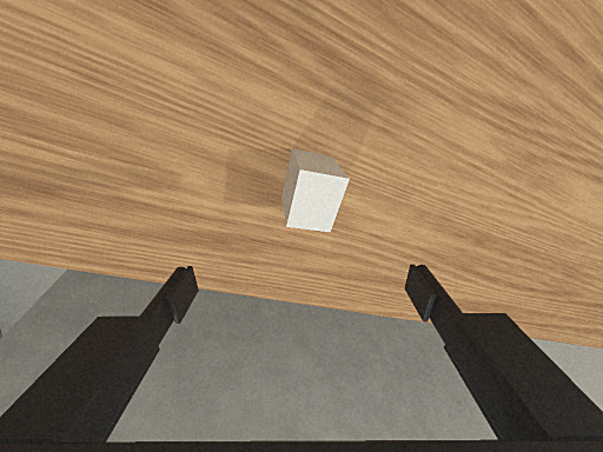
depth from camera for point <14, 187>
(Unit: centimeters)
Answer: 18.5 centimeters
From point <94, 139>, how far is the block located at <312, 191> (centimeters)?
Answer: 16.6 centimeters
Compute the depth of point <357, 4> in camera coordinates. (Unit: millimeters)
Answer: 153 millimeters
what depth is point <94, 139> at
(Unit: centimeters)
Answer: 17.4 centimeters
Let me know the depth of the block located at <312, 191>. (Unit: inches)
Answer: 6.6 inches
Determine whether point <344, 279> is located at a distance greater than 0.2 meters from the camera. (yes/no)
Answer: Yes
